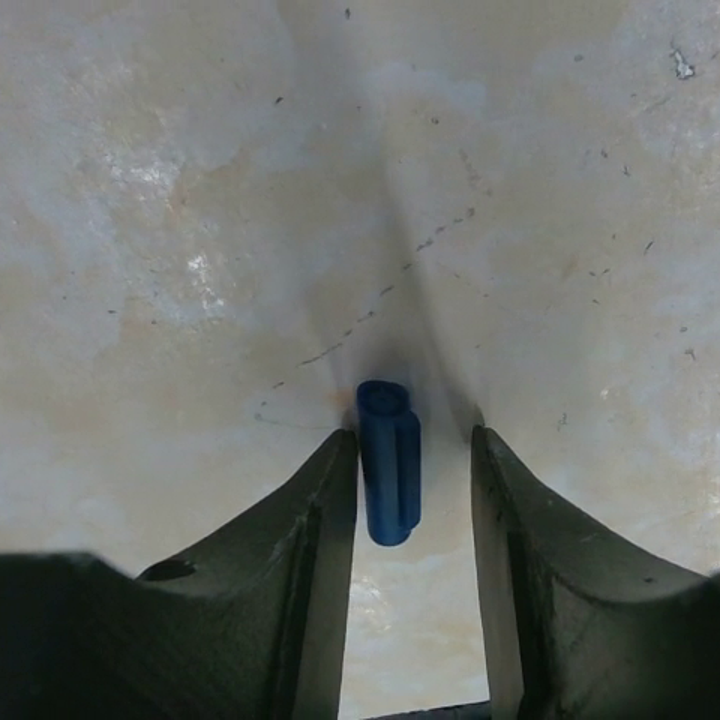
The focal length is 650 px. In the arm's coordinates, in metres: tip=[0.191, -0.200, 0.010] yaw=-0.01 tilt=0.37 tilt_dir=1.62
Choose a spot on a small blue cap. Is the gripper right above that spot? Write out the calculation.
Small blue cap: pixel (389, 465)
Spot straight below the gripper: (414, 444)
Error right in the image ~ -0.005 m
Error up in the image ~ -0.002 m
Image right, in the arm's axes = (cos(yaw), sin(yaw)) = (cos(-0.01), sin(-0.01)) = (1.000, -0.010)
Image up, in the arm's axes = (-sin(yaw), cos(yaw)) = (0.010, 1.000)
Move = error right * image right + error up * image up = -0.005 * (1.000, -0.010) + (-0.002) * (0.010, 1.000) = (-0.005, -0.002) m
Goal = tip + move = (0.191, -0.200) + (-0.005, -0.002) = (0.186, -0.202) m
Distance to move = sqrt((-0.005)**2 + (-0.002)**2) = 0.005 m
Lined up (within 0.02 m)? 0.005 < 0.02, so yes
